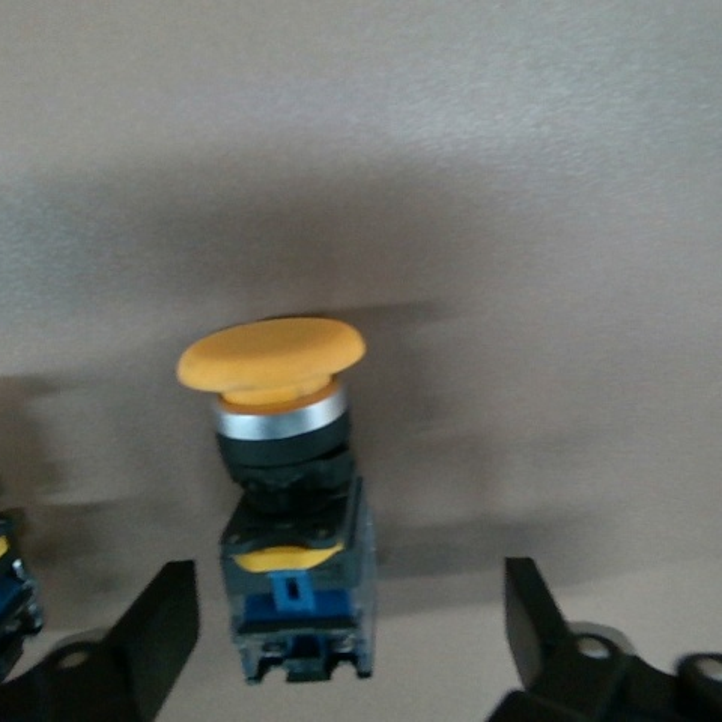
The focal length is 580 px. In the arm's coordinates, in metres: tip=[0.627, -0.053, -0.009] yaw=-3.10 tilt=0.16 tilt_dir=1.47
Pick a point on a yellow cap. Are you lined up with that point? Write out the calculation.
Yellow cap: at (280, 360)
Going straight down, the gripper lands at: (350, 575)
Offset right in the picture ~ -0.011 m
Offset up in the picture ~ 0.070 m
Picture right, in the arm's axes = (cos(yaw), sin(yaw)) = (cos(-3.10), sin(-3.10)) = (-0.999, -0.042)
Picture up, in the arm's axes = (-sin(yaw), cos(yaw)) = (0.042, -0.999)
Move = offset right * picture right + offset up * picture up = -0.011 * (-0.999, -0.042) + 0.070 * (0.042, -0.999) = (0.014, -0.069) m
Goal = tip + move = (0.627, -0.053) + (0.014, -0.069) = (0.641, -0.122) m
Length of the move = sqrt(0.014**2 + (-0.069)**2) = 0.070 m
Lined up (within 0.02 m)? 0.070 >= 0.02, so no
